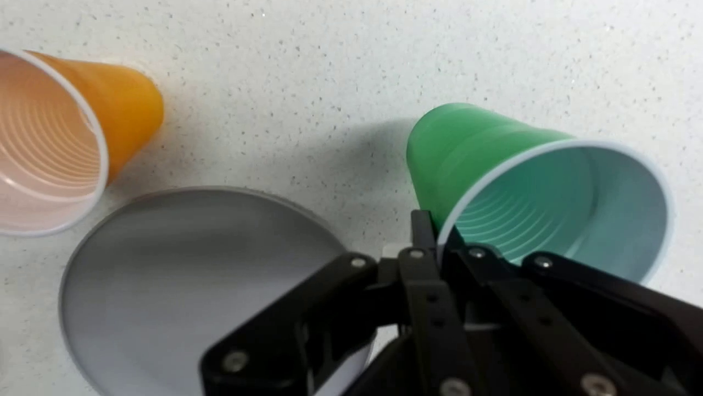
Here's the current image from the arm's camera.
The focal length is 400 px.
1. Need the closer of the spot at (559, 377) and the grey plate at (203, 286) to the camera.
the spot at (559, 377)
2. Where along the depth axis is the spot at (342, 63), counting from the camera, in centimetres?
29.1 cm
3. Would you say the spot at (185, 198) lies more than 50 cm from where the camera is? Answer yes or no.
no
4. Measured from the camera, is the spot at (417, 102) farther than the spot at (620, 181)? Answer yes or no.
yes
